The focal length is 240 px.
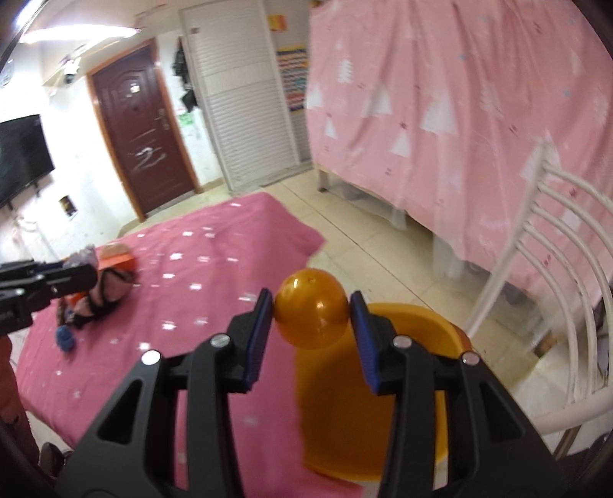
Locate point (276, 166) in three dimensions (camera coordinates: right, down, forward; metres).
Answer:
(-0.347, -0.754, 2.260)

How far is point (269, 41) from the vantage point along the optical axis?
154.8 cm

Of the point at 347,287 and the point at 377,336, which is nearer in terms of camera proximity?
the point at 377,336

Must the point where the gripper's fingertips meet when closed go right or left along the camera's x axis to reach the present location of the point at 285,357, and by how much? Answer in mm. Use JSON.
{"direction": "left", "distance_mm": 21}

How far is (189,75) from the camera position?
147.8 cm

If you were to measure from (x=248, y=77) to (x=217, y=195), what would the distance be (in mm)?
1269

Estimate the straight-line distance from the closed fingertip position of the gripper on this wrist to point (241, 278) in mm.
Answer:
120

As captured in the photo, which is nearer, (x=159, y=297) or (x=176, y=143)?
(x=159, y=297)

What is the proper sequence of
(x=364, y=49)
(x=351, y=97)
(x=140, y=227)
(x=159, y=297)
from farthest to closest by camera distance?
(x=140, y=227) → (x=351, y=97) → (x=364, y=49) → (x=159, y=297)

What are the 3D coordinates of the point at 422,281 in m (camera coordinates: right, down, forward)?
(0.550, 0.199, 1.066)

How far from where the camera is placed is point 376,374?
0.216ft

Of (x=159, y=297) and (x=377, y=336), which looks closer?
(x=377, y=336)

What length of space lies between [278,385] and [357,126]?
54.35 inches

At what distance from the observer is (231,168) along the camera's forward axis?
6.775ft

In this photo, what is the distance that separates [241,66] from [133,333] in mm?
2202

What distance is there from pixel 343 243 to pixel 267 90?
1567 mm

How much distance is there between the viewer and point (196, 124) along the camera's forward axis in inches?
84.13

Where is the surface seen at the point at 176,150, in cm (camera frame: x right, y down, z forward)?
(-153.1, -103.5, 223.1)

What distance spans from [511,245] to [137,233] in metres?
0.674

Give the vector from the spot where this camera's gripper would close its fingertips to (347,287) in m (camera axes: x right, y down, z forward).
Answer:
(0.182, 0.193, 1.017)

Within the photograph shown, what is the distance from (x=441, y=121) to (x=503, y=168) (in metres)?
0.330

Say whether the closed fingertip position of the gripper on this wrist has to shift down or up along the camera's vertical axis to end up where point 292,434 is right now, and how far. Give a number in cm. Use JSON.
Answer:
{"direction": "down", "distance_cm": 9.1}

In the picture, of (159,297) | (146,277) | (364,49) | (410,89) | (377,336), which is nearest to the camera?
(377,336)

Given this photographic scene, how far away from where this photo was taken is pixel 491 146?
65.4cm

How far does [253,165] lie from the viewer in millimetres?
2153

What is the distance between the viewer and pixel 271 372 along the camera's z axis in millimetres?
149

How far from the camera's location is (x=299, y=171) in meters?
2.377
